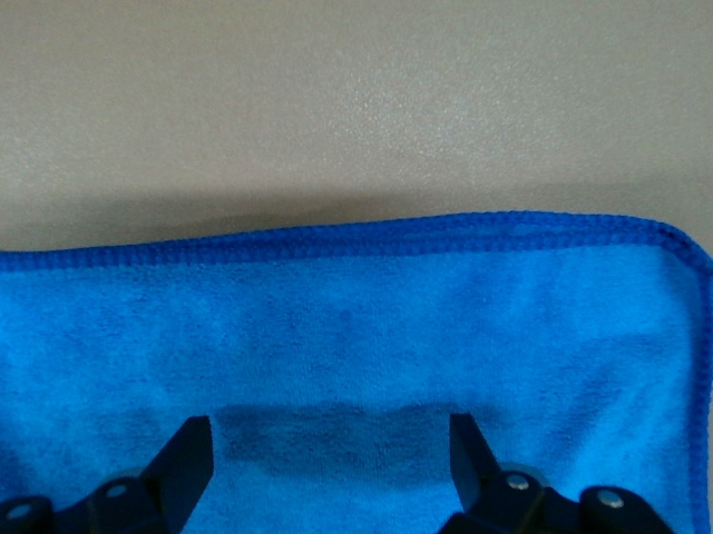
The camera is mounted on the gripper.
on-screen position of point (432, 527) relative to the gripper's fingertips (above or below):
below
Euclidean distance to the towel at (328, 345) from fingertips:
4 centimeters
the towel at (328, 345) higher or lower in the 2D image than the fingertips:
higher
